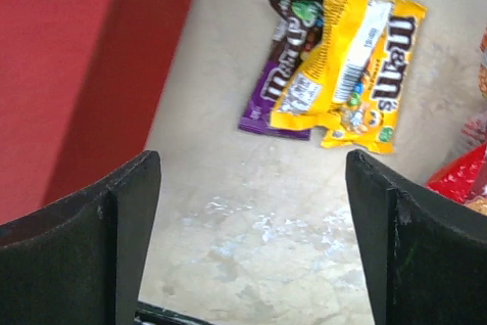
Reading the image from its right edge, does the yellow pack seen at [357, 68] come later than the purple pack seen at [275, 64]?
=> no
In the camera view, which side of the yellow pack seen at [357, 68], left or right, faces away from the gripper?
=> right
